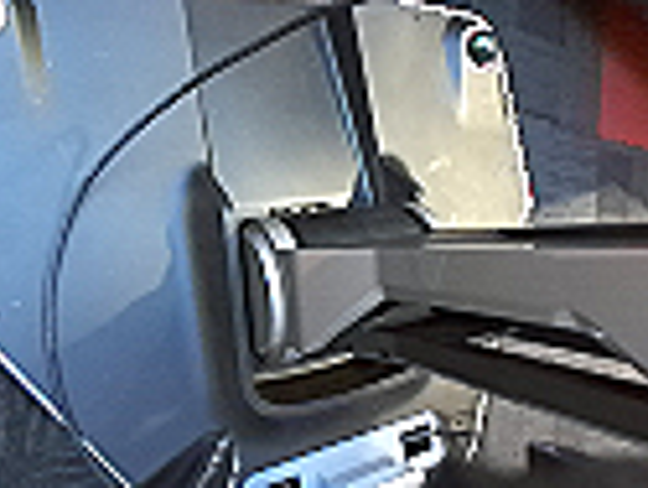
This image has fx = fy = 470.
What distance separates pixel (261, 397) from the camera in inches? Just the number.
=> 16.1
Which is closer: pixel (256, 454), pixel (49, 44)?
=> pixel (49, 44)
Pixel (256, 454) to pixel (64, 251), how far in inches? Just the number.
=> 9.5
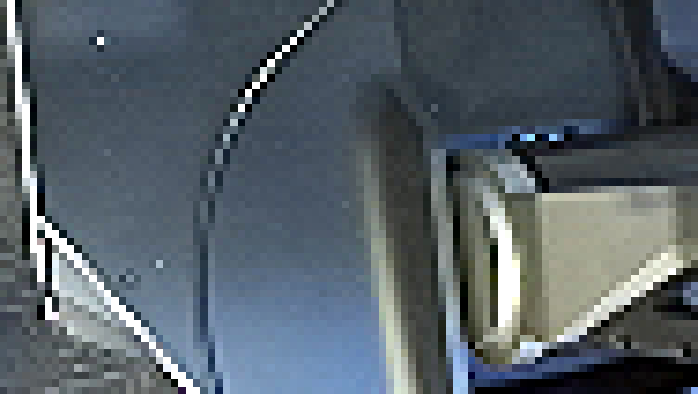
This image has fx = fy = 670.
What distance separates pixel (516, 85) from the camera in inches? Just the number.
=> 18.9
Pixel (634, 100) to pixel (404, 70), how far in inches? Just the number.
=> 7.2
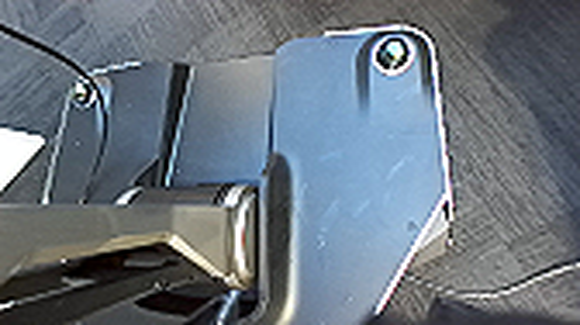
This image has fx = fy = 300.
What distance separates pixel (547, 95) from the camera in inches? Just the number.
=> 23.8
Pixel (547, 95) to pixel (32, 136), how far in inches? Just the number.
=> 54.8
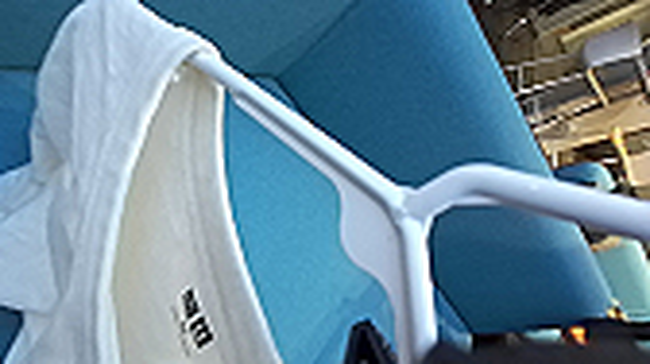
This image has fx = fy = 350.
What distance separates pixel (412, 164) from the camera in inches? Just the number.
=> 26.9
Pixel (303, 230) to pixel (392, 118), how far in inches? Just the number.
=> 10.4
